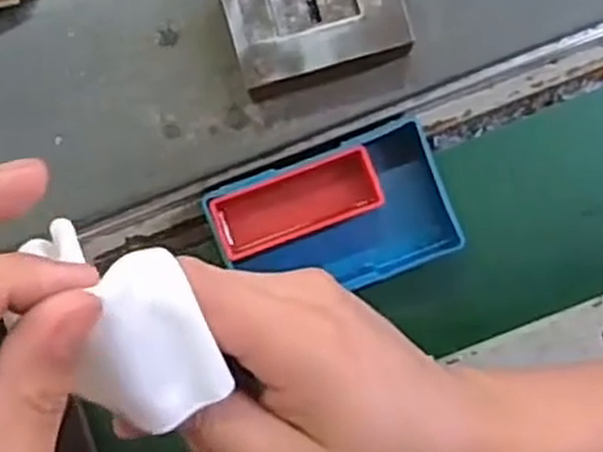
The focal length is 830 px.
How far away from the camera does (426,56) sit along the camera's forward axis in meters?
0.402

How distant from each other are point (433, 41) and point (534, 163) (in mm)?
88

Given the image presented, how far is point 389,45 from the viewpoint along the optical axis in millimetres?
380

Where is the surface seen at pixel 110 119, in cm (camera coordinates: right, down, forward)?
(-9.4, -5.2, 40.7)

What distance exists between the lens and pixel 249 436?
243 mm

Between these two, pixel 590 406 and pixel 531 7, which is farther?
pixel 531 7

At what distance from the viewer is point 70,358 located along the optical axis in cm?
20.1

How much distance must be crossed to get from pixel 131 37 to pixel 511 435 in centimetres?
25.9

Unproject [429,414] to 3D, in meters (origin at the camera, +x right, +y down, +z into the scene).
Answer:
(0.039, 0.058, 0.256)

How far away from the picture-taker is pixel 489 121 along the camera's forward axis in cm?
45.1

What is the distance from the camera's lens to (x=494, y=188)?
438 mm

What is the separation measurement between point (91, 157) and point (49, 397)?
22.2 cm

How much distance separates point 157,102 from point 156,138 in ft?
0.058

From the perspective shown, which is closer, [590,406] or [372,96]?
[590,406]

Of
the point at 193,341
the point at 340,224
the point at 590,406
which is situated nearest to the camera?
the point at 193,341

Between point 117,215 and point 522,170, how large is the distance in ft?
0.687

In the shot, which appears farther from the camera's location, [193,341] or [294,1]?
[294,1]

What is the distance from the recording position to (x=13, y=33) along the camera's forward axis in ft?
1.340

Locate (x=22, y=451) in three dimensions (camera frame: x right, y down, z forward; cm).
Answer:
(-6.7, 5.4, 19.9)

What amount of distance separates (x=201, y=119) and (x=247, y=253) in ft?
0.228

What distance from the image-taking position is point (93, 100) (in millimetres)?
407

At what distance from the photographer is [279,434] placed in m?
0.244

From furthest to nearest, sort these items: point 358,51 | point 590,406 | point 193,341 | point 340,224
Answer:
point 340,224, point 358,51, point 590,406, point 193,341
